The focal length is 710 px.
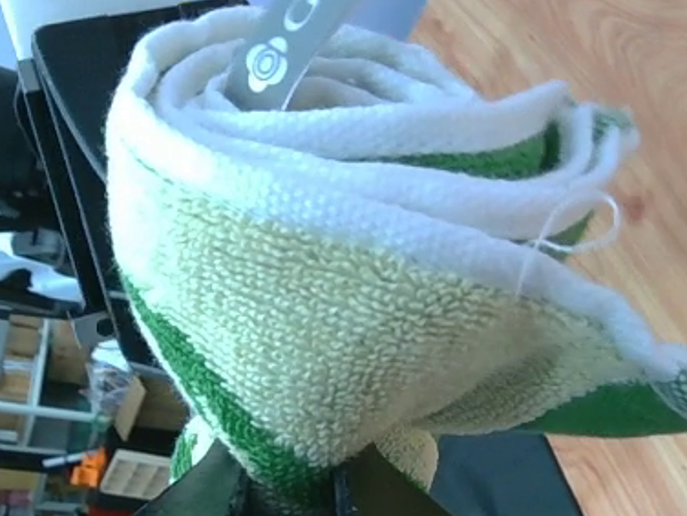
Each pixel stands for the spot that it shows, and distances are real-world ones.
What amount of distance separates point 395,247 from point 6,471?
544.6cm

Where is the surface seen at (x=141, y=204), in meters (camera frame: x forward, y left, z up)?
(0.088, 0.025, 0.007)

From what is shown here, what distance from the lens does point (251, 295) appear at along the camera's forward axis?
0.085 m

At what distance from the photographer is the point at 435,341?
8.6cm

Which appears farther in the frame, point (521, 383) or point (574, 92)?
point (574, 92)

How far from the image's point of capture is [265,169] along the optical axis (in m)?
0.082

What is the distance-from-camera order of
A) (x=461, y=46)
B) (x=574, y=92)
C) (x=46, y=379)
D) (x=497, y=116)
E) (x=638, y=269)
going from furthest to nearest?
(x=46, y=379), (x=461, y=46), (x=574, y=92), (x=638, y=269), (x=497, y=116)

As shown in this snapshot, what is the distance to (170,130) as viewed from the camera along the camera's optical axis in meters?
0.087

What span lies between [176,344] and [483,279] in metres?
0.041

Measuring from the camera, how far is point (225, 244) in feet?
0.273

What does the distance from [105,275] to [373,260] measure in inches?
5.55

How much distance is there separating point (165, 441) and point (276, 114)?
4.760 m

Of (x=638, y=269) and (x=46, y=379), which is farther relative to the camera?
(x=46, y=379)

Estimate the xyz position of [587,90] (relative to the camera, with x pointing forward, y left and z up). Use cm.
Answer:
(42.6, -14.0, 9.6)

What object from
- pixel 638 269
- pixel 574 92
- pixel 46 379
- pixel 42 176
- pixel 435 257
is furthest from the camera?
pixel 46 379

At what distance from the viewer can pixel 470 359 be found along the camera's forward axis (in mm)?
91

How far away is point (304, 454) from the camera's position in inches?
3.77

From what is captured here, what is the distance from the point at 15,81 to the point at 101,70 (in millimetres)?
103

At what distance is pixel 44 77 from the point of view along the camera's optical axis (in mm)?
188

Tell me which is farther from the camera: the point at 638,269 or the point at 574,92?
the point at 574,92

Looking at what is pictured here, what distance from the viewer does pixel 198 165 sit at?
0.084 meters

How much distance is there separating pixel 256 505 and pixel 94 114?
120mm

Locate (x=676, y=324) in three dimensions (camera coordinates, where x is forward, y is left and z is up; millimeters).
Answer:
(330, -152, -31)
